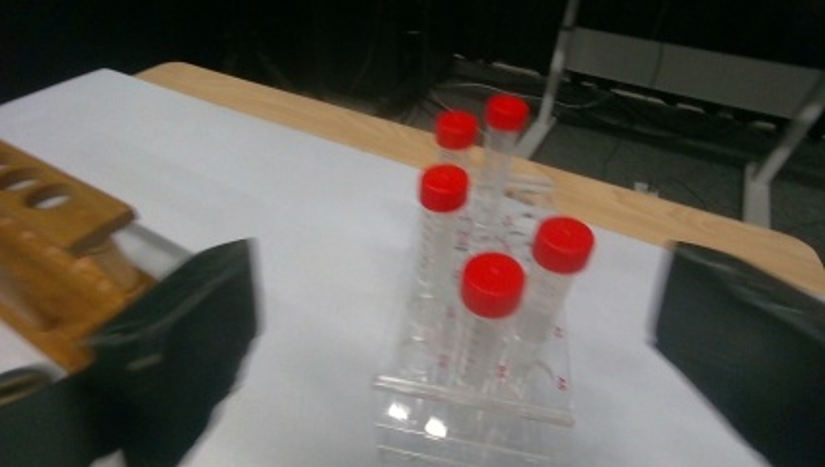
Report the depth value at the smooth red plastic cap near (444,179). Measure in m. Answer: 0.171 m, roughly.
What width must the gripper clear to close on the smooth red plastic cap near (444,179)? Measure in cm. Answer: Approximately 1.9 cm.
